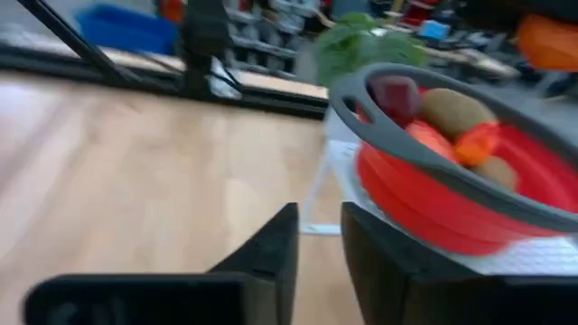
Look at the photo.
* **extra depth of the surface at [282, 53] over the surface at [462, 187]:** 1990 mm
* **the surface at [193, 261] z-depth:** 305 mm
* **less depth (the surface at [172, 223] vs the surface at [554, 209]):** The surface at [554, 209]
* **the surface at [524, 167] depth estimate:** 257 mm
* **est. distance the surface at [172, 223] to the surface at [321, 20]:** 2033 mm
